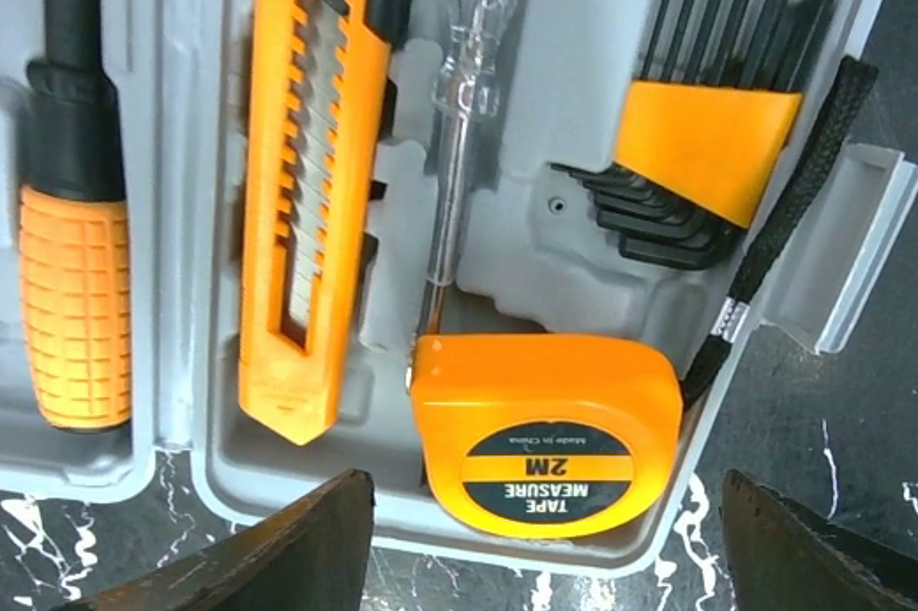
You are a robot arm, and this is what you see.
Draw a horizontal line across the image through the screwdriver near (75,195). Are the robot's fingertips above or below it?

below

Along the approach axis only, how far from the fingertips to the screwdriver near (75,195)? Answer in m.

roughly 0.039 m

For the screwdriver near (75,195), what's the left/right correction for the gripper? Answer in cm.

9.4 cm left

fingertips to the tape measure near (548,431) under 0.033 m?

yes

